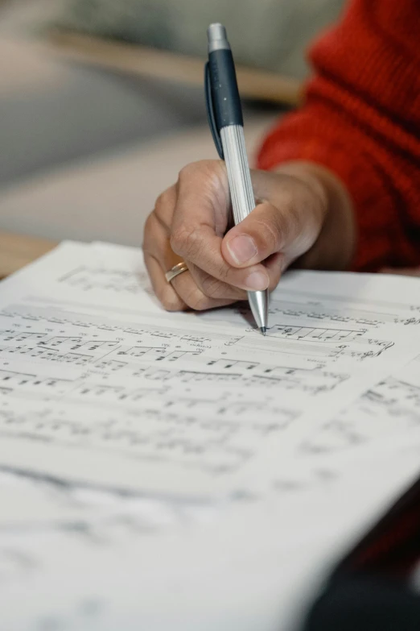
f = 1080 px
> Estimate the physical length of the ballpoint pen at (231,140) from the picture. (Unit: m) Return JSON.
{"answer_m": 0.132}
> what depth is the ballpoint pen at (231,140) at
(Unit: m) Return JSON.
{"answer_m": 0.453}
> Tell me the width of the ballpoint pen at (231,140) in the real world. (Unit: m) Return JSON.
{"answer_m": 0.011}
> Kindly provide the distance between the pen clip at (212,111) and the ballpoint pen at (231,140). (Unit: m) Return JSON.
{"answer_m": 0.021}
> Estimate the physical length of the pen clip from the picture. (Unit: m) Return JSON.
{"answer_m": 0.042}
